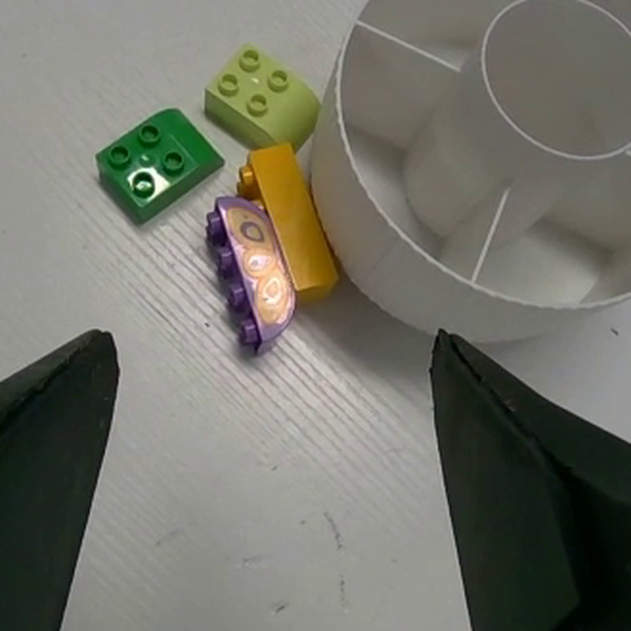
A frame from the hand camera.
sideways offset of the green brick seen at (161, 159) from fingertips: Left by 5.6 centimetres.
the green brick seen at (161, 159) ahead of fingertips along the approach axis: 15.5 centimetres.
